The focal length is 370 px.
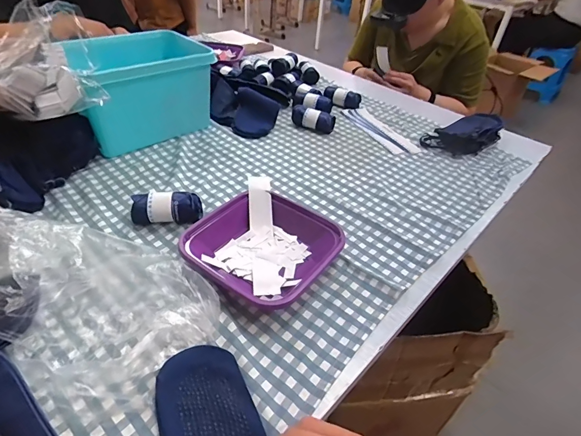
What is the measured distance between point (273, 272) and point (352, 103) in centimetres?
62.3

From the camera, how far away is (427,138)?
0.85 meters

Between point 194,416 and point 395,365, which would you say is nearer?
point 194,416

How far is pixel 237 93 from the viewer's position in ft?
2.80

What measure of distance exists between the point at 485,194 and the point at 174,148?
615mm

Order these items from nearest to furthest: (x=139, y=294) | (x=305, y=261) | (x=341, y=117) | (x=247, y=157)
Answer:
(x=139, y=294)
(x=305, y=261)
(x=247, y=157)
(x=341, y=117)

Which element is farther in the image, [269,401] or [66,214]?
[66,214]

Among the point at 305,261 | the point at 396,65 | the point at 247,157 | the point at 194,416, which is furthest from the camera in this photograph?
the point at 396,65

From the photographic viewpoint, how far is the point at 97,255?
0.50 meters

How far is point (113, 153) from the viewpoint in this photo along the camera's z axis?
695 mm

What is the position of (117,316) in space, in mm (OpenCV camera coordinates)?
(-198, 112, 419)

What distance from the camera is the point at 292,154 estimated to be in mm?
760

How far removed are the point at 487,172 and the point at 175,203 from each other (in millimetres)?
643

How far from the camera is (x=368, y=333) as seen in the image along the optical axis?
1.443 ft

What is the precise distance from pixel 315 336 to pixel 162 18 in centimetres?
173.2

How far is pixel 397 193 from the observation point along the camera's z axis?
67.9 centimetres

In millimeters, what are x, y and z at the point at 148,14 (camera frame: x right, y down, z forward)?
(-645, -923, 1660)

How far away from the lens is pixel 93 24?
3.560ft

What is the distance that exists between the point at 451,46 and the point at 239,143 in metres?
0.91

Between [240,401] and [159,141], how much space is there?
0.56 m

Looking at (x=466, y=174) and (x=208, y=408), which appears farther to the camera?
(x=466, y=174)

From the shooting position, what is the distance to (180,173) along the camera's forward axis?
66.4 centimetres

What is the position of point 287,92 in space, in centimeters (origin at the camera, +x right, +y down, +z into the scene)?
(-0.8, -33.4, 97.9)
